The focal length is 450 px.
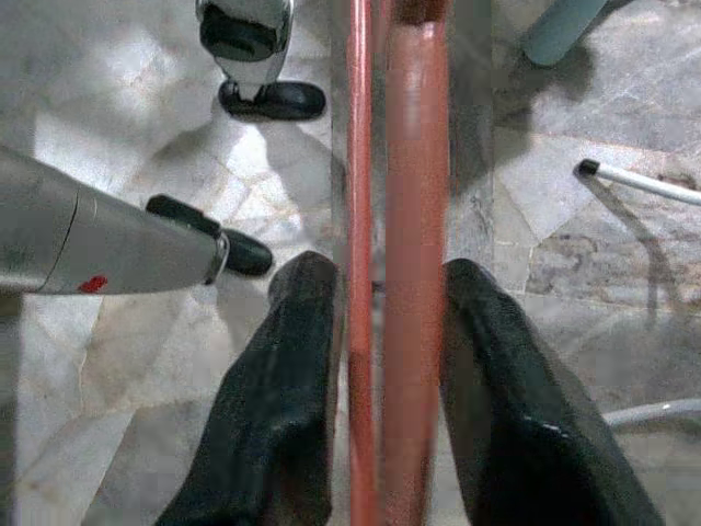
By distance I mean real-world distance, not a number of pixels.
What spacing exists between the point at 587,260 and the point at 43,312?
0.988 metres

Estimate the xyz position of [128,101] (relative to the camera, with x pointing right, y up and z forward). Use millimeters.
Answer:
(-402, 283, 804)

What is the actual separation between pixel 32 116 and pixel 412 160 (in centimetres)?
96.8

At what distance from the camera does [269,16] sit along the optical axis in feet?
1.392

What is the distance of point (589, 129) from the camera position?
82.4 cm

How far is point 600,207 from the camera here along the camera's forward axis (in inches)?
32.46

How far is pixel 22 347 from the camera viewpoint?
781 millimetres

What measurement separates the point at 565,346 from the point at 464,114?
467 millimetres

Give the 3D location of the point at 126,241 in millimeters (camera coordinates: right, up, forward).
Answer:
(-166, 12, 330)

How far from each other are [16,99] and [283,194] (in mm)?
517

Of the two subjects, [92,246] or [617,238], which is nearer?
[92,246]

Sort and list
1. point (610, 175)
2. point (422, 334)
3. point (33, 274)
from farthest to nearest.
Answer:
point (610, 175), point (33, 274), point (422, 334)

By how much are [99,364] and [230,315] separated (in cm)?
24.6

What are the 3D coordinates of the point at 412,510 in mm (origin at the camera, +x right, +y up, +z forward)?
(11, -45, 80)

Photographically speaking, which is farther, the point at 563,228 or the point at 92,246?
the point at 563,228

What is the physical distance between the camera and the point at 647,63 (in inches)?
32.72

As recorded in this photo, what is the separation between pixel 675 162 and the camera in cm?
83.4

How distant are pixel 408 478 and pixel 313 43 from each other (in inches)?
33.04

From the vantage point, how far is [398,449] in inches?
3.07

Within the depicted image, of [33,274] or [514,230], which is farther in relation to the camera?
[514,230]

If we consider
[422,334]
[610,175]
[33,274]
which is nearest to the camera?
[422,334]

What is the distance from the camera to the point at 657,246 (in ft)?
2.724

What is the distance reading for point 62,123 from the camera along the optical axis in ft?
2.642
